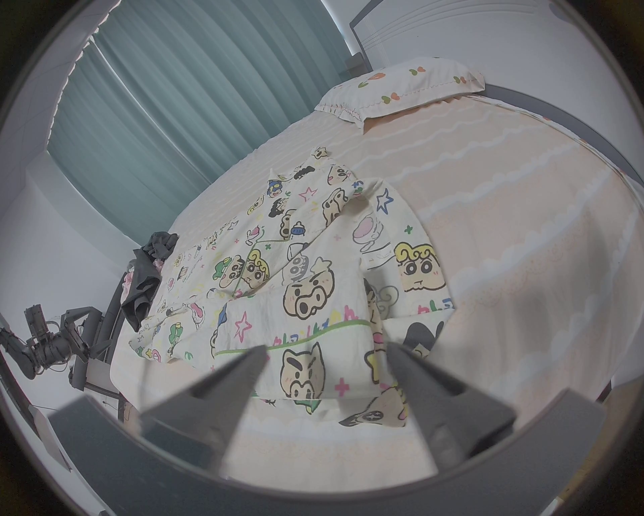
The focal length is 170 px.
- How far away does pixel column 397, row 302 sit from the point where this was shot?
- 121 millimeters
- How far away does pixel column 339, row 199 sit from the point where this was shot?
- 182 millimeters
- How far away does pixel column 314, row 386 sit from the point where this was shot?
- 94 millimeters
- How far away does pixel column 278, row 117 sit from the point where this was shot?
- 1162 millimeters
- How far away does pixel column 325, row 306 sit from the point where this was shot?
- 117 millimeters
